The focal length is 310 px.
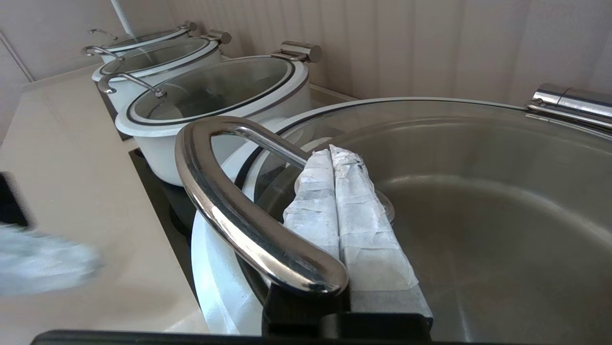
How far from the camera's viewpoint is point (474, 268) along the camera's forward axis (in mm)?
268

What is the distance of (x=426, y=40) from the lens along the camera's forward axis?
0.453 metres

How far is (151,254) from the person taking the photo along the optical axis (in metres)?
0.396

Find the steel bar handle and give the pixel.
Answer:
[224,211]

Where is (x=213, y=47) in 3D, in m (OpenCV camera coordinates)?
(-0.250, -0.333, 0.807)

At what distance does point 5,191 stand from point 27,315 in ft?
0.775

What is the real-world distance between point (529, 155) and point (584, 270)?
4.10 inches

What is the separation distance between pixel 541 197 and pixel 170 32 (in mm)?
1201

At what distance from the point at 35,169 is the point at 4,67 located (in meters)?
0.919

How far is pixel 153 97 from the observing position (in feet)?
1.721

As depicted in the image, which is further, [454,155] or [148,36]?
[148,36]

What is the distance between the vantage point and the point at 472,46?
40.4 centimetres

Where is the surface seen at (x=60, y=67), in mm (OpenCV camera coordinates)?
(-1047, -450, 1288)

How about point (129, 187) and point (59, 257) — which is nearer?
point (59, 257)

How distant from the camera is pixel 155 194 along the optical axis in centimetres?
50.6

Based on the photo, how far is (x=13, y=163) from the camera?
684mm

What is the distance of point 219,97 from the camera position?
1.995 feet
